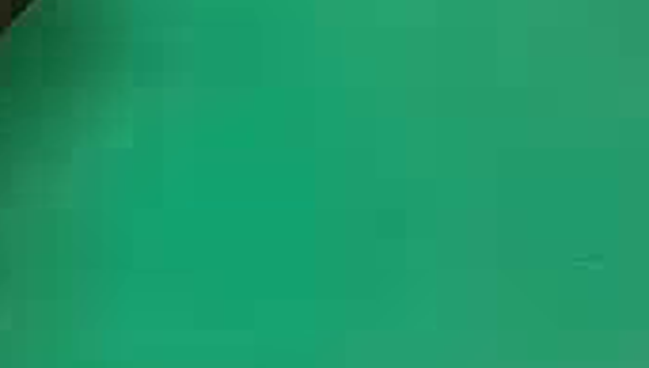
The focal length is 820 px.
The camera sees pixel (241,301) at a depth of 288 millimeters.
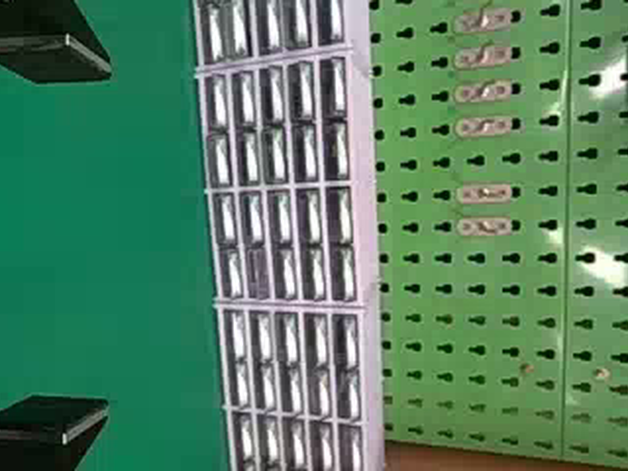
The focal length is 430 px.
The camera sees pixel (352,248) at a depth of 558 millimeters.
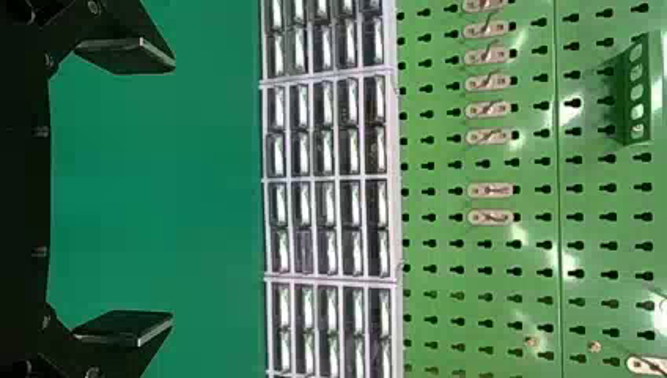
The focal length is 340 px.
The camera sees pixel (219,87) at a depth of 493 millimeters.
